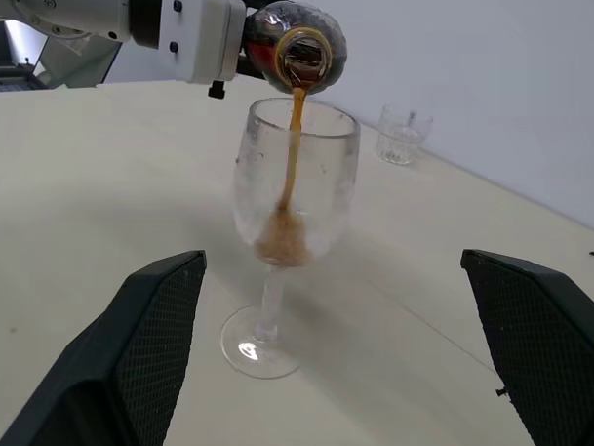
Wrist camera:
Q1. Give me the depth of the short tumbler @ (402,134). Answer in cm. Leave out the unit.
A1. 66.4

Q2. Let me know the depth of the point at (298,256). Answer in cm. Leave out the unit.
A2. 22.6

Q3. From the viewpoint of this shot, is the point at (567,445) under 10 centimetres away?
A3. yep

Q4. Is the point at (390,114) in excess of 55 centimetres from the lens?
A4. yep

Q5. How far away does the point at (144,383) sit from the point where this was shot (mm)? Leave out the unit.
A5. 65

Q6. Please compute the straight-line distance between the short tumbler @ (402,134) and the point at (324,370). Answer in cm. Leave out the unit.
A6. 48.7

